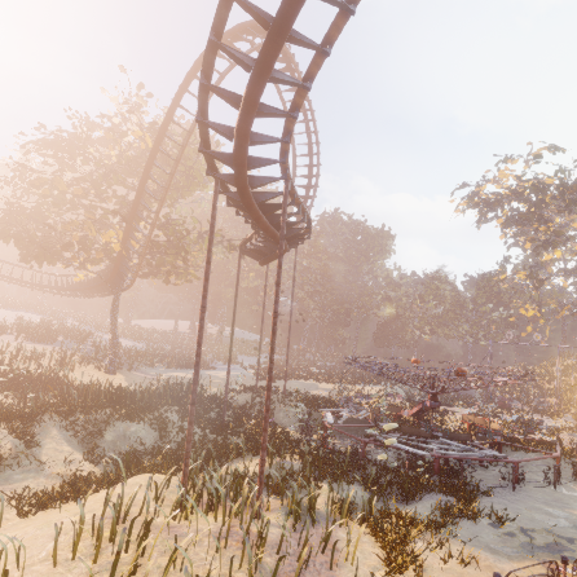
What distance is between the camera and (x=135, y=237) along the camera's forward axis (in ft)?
89.8

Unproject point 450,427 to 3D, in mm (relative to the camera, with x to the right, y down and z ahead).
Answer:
(9728, 8271, 24084)

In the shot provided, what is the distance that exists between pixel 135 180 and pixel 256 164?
29222 mm

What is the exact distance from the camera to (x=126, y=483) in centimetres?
1267

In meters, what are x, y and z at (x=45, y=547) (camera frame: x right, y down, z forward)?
(-4.79, 5.16, 8.66)

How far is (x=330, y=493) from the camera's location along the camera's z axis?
1415 centimetres

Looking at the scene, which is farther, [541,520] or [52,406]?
[52,406]

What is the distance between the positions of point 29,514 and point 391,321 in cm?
5750

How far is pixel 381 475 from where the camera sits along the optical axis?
51.2ft

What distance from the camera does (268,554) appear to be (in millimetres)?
9291

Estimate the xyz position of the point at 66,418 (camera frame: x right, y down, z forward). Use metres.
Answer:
(-8.80, 5.20, 17.31)

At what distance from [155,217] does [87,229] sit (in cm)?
457

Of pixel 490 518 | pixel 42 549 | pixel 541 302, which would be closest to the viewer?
pixel 42 549

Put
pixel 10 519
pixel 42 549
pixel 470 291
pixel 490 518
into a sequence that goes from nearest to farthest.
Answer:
pixel 42 549 < pixel 10 519 < pixel 490 518 < pixel 470 291

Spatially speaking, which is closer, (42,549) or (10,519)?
(42,549)

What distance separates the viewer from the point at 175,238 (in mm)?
30165

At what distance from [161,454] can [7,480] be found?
17.5 ft

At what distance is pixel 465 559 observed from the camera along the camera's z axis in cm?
1001

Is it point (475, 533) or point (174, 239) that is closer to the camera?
point (475, 533)

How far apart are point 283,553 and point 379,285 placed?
67140 mm

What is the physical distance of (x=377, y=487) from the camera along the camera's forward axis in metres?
15.4

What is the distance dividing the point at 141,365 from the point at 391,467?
2672 centimetres

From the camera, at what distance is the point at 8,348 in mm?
30607
